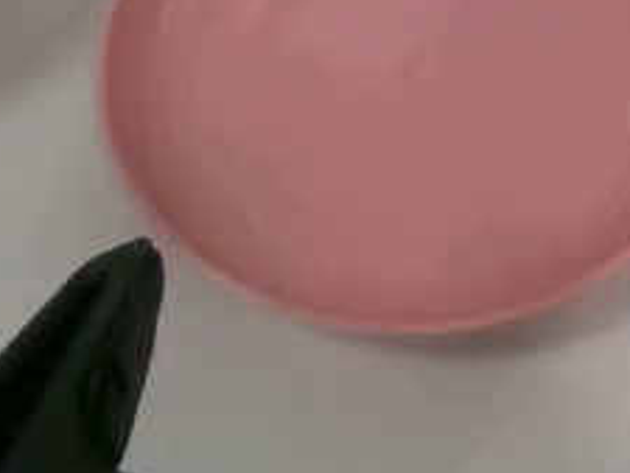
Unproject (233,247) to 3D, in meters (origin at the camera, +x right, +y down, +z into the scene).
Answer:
(-0.021, 0.003, 0.245)

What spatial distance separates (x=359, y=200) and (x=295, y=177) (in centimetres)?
1.9

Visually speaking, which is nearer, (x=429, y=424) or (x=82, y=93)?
(x=429, y=424)

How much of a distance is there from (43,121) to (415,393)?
0.135 meters

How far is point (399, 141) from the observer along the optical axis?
0.253 metres

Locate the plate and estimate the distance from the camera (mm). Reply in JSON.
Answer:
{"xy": [424, 54], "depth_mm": 261}

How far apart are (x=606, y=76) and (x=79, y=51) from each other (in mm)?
152

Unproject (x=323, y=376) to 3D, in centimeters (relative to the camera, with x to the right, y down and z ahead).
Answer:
(0.2, 3.5, 22.6)

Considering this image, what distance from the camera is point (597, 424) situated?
0.206 metres

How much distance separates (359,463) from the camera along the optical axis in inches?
8.47

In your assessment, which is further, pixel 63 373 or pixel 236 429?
pixel 236 429

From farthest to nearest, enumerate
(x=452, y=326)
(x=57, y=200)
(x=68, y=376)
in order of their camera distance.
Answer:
1. (x=57, y=200)
2. (x=452, y=326)
3. (x=68, y=376)

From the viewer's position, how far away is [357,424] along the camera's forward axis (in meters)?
0.219

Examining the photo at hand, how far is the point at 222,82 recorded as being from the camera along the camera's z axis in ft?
0.882

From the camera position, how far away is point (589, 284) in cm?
20.6

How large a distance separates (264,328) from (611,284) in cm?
8.8

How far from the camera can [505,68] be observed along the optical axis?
0.253 metres

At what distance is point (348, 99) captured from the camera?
0.261 m
